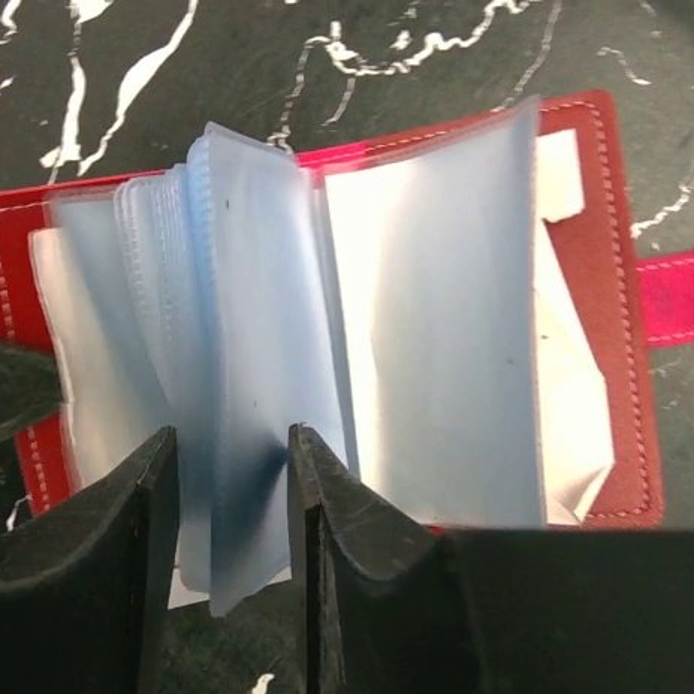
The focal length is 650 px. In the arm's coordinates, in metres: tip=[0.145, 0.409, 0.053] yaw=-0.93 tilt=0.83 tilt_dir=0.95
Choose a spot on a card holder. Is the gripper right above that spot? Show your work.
Card holder: pixel (618, 314)
Going straight down, the gripper lands at: (231, 442)
Error right in the image ≈ 0.082 m
Error up in the image ≈ 0.030 m
Image right, in the arm's axes = (cos(yaw), sin(yaw)) = (cos(-0.93), sin(-0.93)) = (0.598, -0.802)
Image up, in the arm's axes = (-sin(yaw), cos(yaw)) = (0.802, 0.598)
Move = error right · image right + error up · image up = 0.082 · (0.598, -0.802) + 0.030 · (0.802, 0.598) = (0.073, -0.048) m
Target = tip + move = (0.145, 0.409) + (0.073, -0.048) = (0.218, 0.361) m
Length of the move = √(0.073² + (-0.048)²) = 0.087 m
Lined up (within 0.02 m)? 0.087 ≥ 0.02, so no
